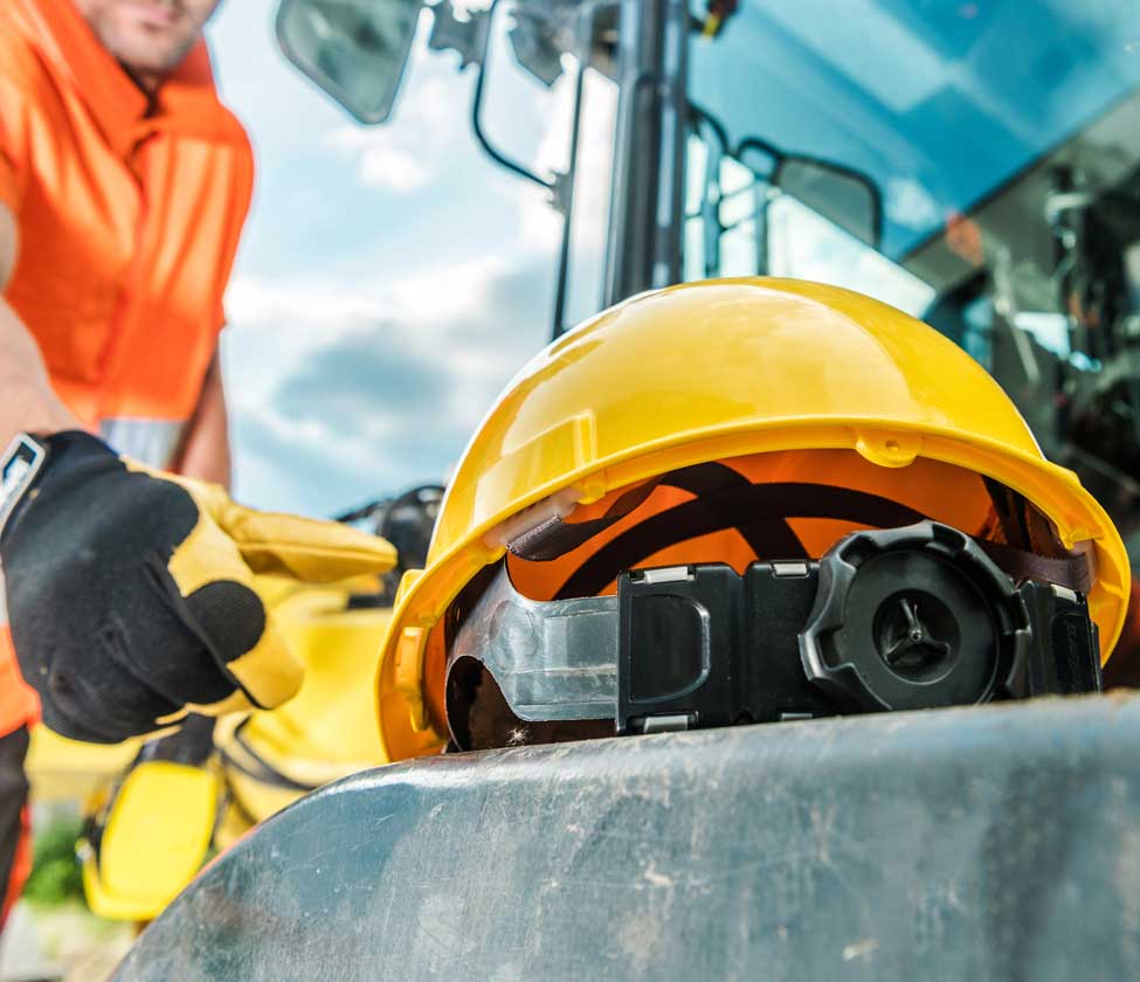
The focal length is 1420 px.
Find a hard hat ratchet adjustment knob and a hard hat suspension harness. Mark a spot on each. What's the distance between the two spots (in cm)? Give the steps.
Hard hat ratchet adjustment knob: at (914, 622), depth ≈ 39.0 cm
Hard hat suspension harness: at (774, 619), depth ≈ 39.4 cm
Difference across the image ≈ 3.8 cm
Depth difference = 39.4 − 39.0 = 0.4 cm
Distance = √(difference across the image² + depth difference²) = √(3.8² + 0.4²) = 3.8 cm
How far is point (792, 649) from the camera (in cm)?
39.3
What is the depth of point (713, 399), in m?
0.445
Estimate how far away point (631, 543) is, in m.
0.523
